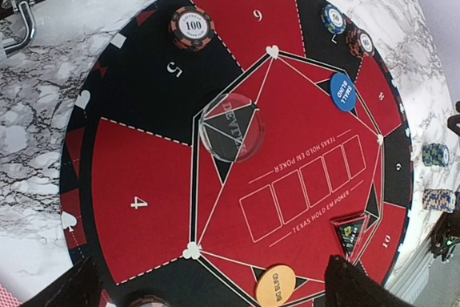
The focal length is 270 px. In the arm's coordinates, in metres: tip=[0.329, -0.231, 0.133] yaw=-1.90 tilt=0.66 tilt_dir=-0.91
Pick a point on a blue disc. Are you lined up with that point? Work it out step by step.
Blue disc: pixel (343, 93)
Spot straight below the gripper: (152, 218)
Offset right in the picture: about 0.225 m
Offset up in the picture: about 0.123 m
Picture right, in the arm's axes = (cos(yaw), sin(yaw)) = (cos(-1.90), sin(-1.90)) = (-0.323, -0.946)
Picture up, in the arm's axes = (-sin(yaw), cos(yaw)) = (0.946, -0.323)
Move = offset right * picture right + offset up * picture up = 0.225 * (-0.323, -0.946) + 0.123 * (0.946, -0.323) = (0.044, -0.253) m
Target = tip + move = (0.329, -0.231) + (0.044, -0.253) = (0.373, -0.484) m
Length of the move = sqrt(0.044^2 + (-0.253)^2) = 0.257 m
Lined up (within 0.02 m)? 0.257 >= 0.02, so no
